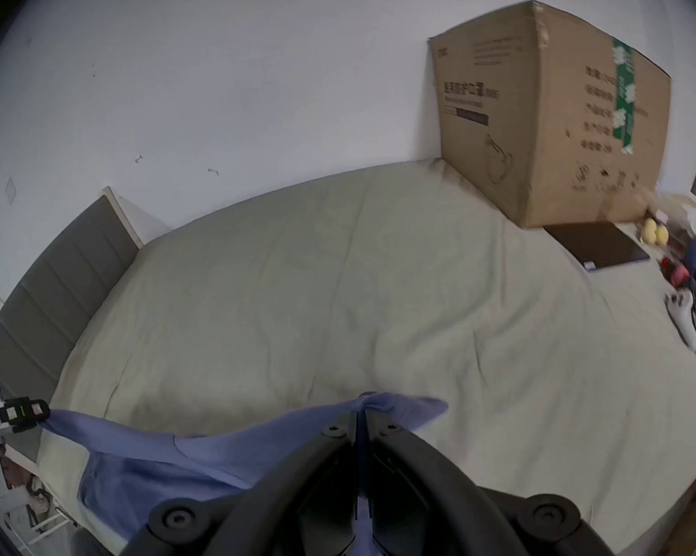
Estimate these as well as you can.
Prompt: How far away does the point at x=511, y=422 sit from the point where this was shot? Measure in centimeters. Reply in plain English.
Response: Along the camera's viewing axis, the point at x=511, y=422 is 21.9 centimeters out.

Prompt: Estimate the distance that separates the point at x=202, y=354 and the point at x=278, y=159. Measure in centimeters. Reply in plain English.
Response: As the crow flies, the point at x=202, y=354 to the point at x=278, y=159 is 80.2 centimeters.

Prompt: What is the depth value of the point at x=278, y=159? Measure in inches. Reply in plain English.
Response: Measured from the camera, the point at x=278, y=159 is 36.8 inches away.

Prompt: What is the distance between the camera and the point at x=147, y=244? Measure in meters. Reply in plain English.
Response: Relative to the camera, the point at x=147, y=244 sits at a depth of 1.035 meters.

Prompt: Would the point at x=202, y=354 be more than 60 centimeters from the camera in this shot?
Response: no

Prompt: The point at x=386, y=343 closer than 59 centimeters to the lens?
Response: yes

